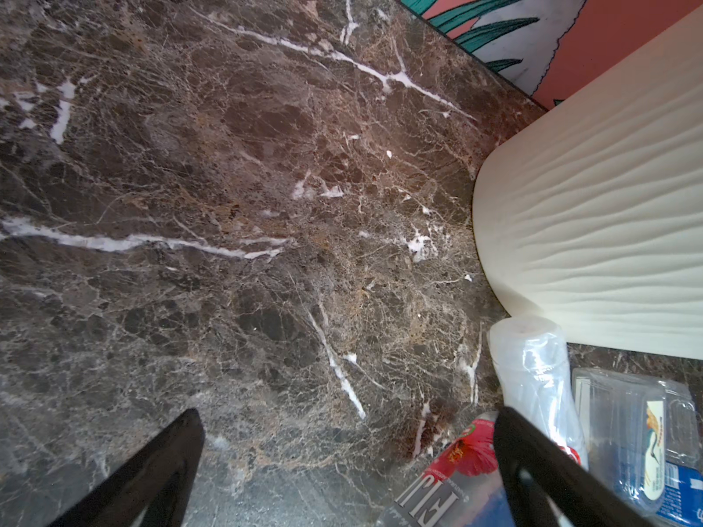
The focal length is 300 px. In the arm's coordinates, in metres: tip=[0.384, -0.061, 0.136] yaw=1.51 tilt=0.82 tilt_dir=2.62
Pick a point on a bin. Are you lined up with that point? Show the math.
Bin: at (639, 205)
Going straight down, the gripper lands at: (269, 377)
Error right in the picture ≈ 0.187 m
Error up in the picture ≈ 0.097 m
Picture right, in the arm's axes = (cos(yaw), sin(yaw)) = (cos(1.51), sin(1.51)) = (0.061, 0.998)
Picture up, in the arm's axes = (-sin(yaw), cos(yaw)) = (-0.998, 0.061)
Move = error right · picture right + error up · picture up = 0.187 · (0.061, 0.998) + 0.097 · (-0.998, 0.061) = (-0.085, 0.193) m
Goal = tip + move = (0.384, -0.061) + (-0.085, 0.193) = (0.299, 0.132) m
Distance to move = √((-0.085)² + 0.193²) = 0.211 m
Lined up (within 0.02 m)? 0.211 ≥ 0.02, so no
